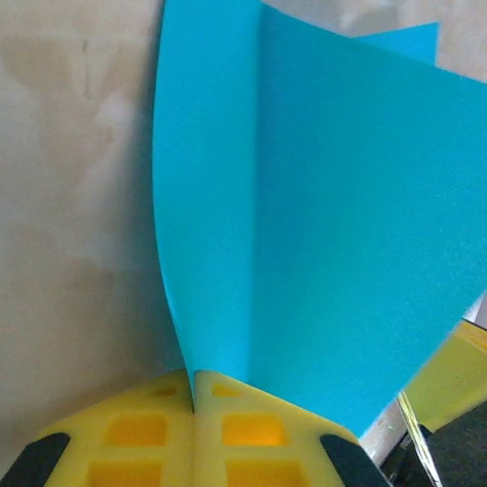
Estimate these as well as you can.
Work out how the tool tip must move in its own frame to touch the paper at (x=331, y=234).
Go 1.3 in to the right, 1.2 in up and 0.8 in forward.
